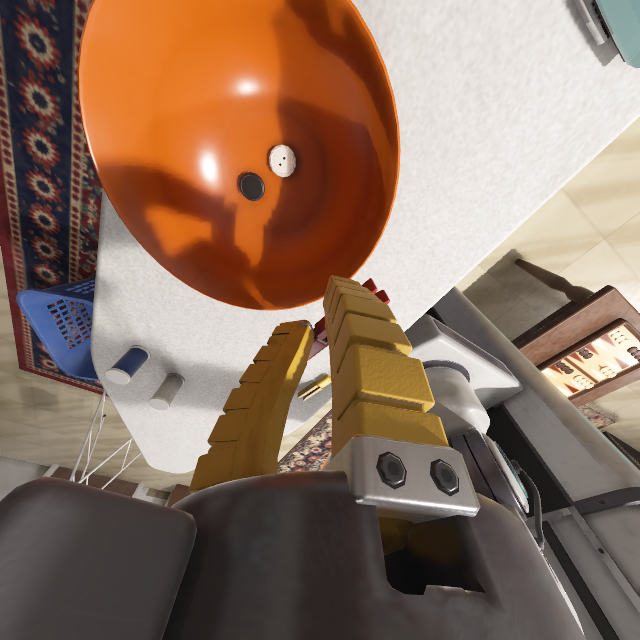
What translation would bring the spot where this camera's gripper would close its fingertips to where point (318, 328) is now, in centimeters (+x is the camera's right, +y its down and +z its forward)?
(-0.7, 0.2, 0.4)

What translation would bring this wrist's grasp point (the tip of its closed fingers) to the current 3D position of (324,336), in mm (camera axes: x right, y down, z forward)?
(-3, 7, 3)

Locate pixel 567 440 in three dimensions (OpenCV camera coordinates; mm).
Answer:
(415, 202, 390)

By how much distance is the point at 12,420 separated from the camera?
6.842 ft

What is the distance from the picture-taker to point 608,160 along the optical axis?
36.44 inches

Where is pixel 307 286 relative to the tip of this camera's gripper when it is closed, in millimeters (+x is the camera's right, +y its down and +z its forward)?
(-17, -33, 66)

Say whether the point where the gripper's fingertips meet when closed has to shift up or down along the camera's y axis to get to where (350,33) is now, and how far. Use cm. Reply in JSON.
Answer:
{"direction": "up", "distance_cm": 14.5}

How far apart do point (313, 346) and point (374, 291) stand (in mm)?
53

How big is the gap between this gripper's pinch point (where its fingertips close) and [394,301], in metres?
0.18

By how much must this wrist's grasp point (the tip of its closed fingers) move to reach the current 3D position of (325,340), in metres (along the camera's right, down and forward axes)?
(-0.002, 0.009, 0.008)

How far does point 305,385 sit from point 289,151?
319 mm

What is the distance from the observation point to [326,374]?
37.1 centimetres

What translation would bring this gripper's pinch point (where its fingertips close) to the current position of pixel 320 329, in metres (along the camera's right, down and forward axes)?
(-0.005, 0.002, 0.001)

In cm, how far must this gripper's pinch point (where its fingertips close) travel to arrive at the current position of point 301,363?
3.1

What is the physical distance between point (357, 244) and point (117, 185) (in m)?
0.17

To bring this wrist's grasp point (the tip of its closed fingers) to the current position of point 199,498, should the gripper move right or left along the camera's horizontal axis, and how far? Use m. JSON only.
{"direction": "left", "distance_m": 0.026}

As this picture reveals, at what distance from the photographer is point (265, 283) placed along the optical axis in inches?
8.70

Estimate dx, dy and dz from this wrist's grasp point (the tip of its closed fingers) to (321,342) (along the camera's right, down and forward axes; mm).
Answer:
(-5, 11, 7)

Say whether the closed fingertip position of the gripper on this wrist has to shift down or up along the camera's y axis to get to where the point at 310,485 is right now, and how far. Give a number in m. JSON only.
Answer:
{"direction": "down", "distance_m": 0.021}

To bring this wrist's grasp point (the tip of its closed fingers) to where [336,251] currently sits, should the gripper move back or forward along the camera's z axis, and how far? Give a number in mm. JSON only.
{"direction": "forward", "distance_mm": 75}
